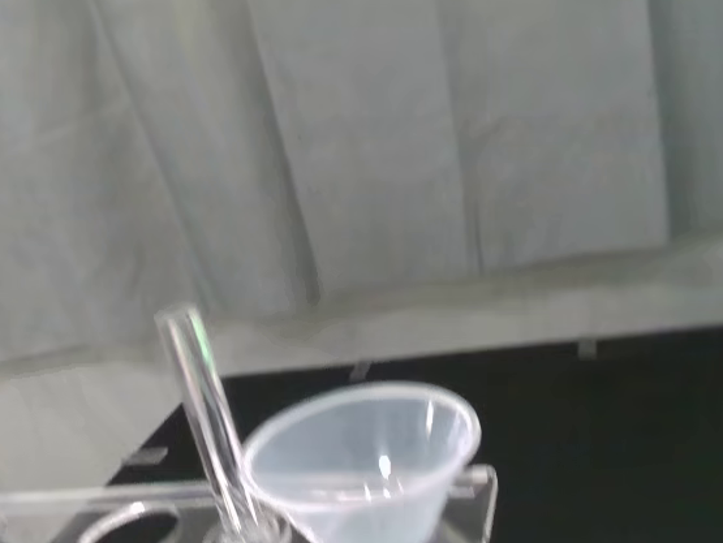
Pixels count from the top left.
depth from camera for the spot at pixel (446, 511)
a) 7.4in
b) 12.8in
b

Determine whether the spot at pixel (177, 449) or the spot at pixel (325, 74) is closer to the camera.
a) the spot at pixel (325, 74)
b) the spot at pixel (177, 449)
b

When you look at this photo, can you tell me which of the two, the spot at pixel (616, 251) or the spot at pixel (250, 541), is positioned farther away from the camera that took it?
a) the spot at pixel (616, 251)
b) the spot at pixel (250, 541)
a

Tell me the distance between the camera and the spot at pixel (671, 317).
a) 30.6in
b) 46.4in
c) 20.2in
b

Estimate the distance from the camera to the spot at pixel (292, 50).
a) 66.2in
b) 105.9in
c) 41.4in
c

